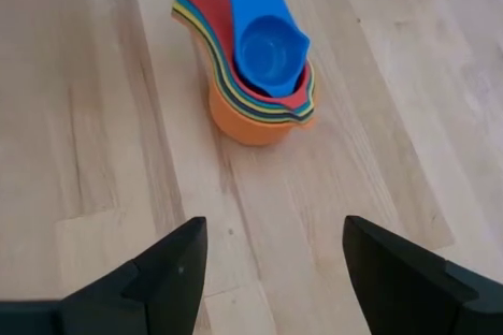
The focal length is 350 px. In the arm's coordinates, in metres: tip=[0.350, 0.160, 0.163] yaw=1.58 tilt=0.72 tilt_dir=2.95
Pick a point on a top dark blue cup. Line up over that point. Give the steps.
Top dark blue cup: pixel (269, 49)
Going straight down, the gripper lands at: (216, 268)
Gap right in the picture ≈ 0.026 m
Gap up in the picture ≈ 0.148 m
Picture right, in the arm's axes = (cos(yaw), sin(yaw)) = (cos(1.58), sin(1.58)) = (-0.009, 1.000)
Picture up, in the arm's axes = (-sin(yaw), cos(yaw)) = (-1.000, -0.009)
Move = gap right × picture right + gap up × picture up = 0.026 × (-0.009, 1.000) + 0.148 × (-1.000, -0.009) = (-0.148, 0.025) m
New position = tip + move = (0.350, 0.160) + (-0.148, 0.025) = (0.202, 0.185) m
Distance to move = √((-0.148)² + 0.025²) = 0.150 m
Lined up to begin with (within 0.02 m)? 0.150 ≥ 0.02, so no
